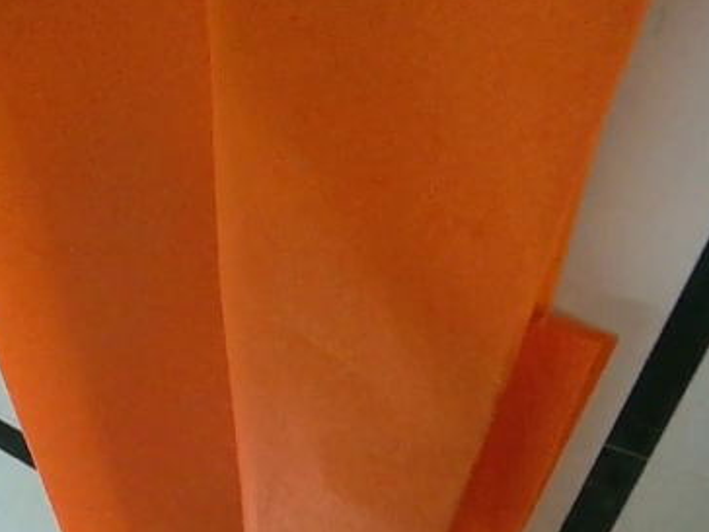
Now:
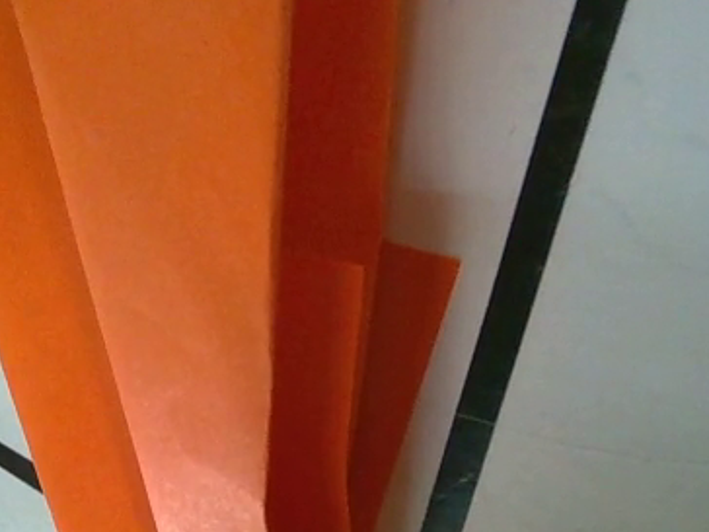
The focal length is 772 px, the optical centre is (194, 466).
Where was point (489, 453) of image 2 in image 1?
[637, 486]
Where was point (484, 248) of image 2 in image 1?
[660, 283]
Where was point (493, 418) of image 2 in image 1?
[647, 453]
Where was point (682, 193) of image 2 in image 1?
out of view
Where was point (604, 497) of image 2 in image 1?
out of view
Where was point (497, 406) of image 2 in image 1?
[653, 442]
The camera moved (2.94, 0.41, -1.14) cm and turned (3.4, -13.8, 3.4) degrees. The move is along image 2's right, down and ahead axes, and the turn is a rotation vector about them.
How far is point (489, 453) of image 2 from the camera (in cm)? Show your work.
Match in image 1: (637, 486)
Lens distortion: small
With the camera's turn undone = (637, 486) rotated by (-3.4, 13.8, -3.4) degrees = (934, 503)
Shift in x = 934 - 489 = 445 px
Pixels from centre = 934 - 194 = 740 px
Depth = (focal length * move right - pixels from centre * move ahead) / shift = (772 * 2.94 - 740 * (-1.14)) / 445 = (2269.68 - (-843.6)) / 445 = 3113.28 / 445 = 7.0 cm
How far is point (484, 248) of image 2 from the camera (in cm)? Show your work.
Match in image 1: (660, 283)
Lens distortion: small
With the camera's turn undone = (660, 283) rotated by (-3.4, 13.8, -3.4) degrees = (939, 260)
Shift in x = 939 - 484 = 455 px
Pixels from centre = 939 - 194 = 745 px
Depth = (focal length * move right - pixels from centre * move ahead) / shift = (772 * 2.94 - 745 * (-1.14)) / 455 = (2269.68 - (-849.3)) / 455 = 3118.98 / 455 = 6.9 cm
